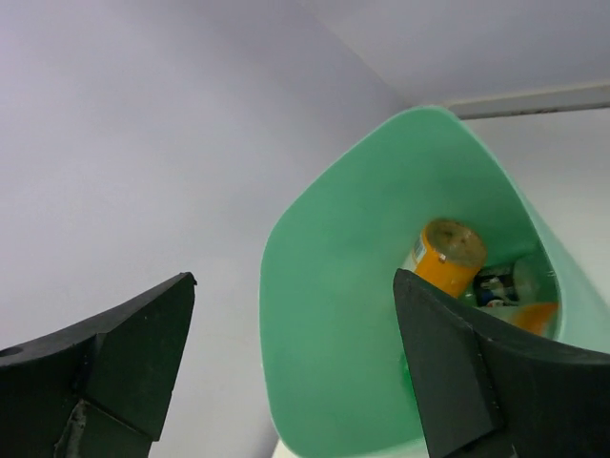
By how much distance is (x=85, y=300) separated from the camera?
441 mm

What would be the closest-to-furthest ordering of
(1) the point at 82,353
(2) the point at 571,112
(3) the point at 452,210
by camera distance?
(1) the point at 82,353
(3) the point at 452,210
(2) the point at 571,112

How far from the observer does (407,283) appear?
13.4 cm

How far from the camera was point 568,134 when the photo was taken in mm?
443

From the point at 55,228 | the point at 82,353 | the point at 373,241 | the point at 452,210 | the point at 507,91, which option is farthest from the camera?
the point at 507,91

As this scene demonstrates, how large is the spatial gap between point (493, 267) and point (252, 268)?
1.046ft

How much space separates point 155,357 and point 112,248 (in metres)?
0.384

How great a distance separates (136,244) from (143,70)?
0.206 metres

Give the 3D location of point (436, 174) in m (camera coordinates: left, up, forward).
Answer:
(-0.106, 0.047, 0.308)

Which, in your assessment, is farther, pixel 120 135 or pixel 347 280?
pixel 120 135

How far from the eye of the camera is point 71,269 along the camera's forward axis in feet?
1.404

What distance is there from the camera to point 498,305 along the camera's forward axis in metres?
0.357

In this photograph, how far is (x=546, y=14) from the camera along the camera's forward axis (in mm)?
387

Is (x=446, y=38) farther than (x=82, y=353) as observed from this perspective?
Yes

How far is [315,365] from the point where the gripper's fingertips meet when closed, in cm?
19.4

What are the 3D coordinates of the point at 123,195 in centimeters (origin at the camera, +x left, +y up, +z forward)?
(21.7, 4.3, 44.4)

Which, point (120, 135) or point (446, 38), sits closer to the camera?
point (120, 135)

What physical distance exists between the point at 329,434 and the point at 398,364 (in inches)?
5.23

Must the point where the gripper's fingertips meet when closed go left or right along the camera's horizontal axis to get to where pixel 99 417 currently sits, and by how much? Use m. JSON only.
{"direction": "left", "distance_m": 0.041}

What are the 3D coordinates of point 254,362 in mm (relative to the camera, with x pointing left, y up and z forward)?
(82, -201, 581)

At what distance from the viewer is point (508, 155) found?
0.492m

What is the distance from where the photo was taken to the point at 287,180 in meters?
0.557

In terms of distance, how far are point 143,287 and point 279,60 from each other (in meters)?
0.353

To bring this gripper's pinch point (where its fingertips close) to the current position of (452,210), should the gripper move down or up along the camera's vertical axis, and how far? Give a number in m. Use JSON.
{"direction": "up", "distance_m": 0.039}

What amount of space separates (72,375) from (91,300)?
43.0cm

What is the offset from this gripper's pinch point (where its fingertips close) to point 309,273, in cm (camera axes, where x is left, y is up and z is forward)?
(-0.7, -2.0, 21.2)

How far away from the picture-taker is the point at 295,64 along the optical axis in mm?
533
